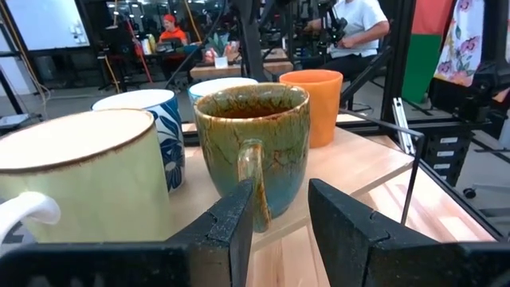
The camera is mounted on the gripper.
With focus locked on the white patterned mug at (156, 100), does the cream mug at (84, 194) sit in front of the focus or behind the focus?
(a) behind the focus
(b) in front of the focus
b
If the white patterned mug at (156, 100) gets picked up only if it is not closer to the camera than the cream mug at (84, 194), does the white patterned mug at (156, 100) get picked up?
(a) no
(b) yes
b
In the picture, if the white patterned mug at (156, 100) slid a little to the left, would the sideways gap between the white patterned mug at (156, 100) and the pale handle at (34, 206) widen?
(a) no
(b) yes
a
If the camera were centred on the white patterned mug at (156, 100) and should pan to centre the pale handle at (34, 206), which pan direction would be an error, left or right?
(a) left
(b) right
b
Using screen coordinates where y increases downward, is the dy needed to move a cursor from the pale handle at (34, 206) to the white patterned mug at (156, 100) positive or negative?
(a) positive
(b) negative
b
